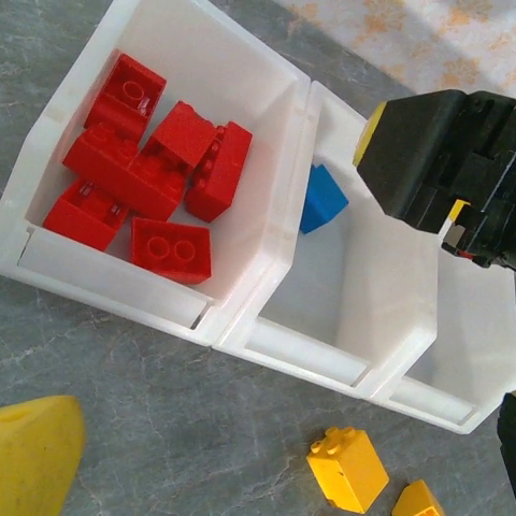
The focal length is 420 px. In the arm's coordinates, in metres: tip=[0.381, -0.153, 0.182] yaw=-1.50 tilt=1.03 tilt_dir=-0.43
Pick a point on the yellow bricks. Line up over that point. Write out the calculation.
Yellow bricks: at (347, 468)
Where the gripper would land: (90, 427)
Offset right in the image ≈ 0.149 m
Offset up in the image ≈ -0.023 m
Image right, in the arm's axes = (cos(yaw), sin(yaw)) = (cos(-1.50), sin(-1.50)) = (0.071, -0.997)
Image up, in the arm's axes = (-sin(yaw), cos(yaw)) = (0.997, 0.071)
Move = offset right × image right + offset up × image up = 0.149 × (0.071, -0.997) + (-0.023) × (0.997, 0.071) = (-0.012, -0.150) m
Target = tip + move = (0.381, -0.153) + (-0.012, -0.150) = (0.369, -0.303) m
Distance to move = √((-0.012)² + (-0.150)²) = 0.150 m
Lined up already (within 0.02 m)? 0.150 ≥ 0.02, so no
